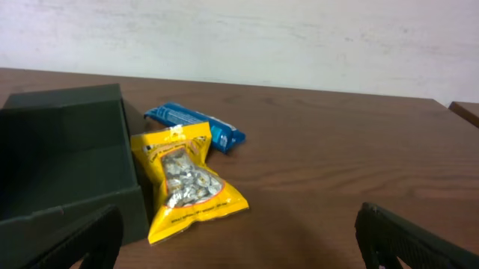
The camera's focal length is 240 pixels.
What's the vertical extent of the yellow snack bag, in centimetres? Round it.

Around 4 cm

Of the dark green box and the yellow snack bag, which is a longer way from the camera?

The dark green box

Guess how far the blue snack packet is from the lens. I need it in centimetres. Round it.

Around 36 cm

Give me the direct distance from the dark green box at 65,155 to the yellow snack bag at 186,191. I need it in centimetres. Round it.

Around 21 cm

